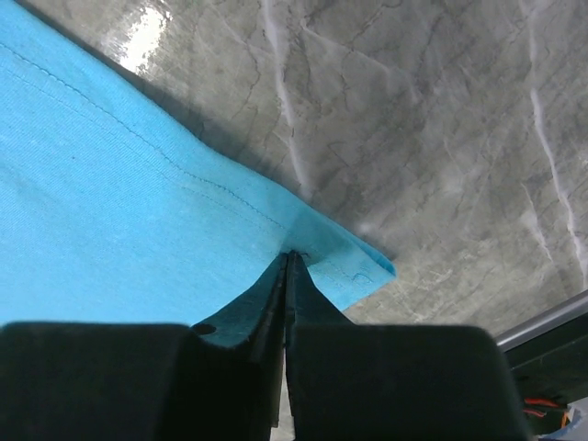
Give the depth of the spot at pixel column 208, row 243 relative to the camera. Answer: The scene depth at the spot at pixel column 208, row 243 is 141 millimetres.
Seen from the camera, which is farther off, the spot at pixel column 23, row 22 or the spot at pixel column 544, row 196? Answer: Of the two, the spot at pixel column 23, row 22 and the spot at pixel column 544, row 196, the farther is the spot at pixel column 544, row 196.
What depth would a depth sensor at the camera report for the spot at pixel column 68, row 189? Answer: The estimated depth of the spot at pixel column 68, row 189 from the camera is 124 millimetres.
The spot at pixel column 208, row 243 is how far from the spot at pixel column 68, row 189? Answer: The distance of the spot at pixel column 68, row 189 from the spot at pixel column 208, row 243 is about 51 millimetres.
Looking at this photo, what's the depth of the spot at pixel column 540, row 76? Answer: The distance between the lens and the spot at pixel column 540, row 76 is 106 millimetres.
depth from camera for the spot at pixel column 20, row 84 Answer: From where the picture was taken, the spot at pixel column 20, row 84 is about 101 millimetres away.
How far is the spot at pixel column 544, row 196 to the spot at pixel column 23, row 22? Answer: The estimated distance from the spot at pixel column 23, row 22 to the spot at pixel column 544, row 196 is 173 millimetres.
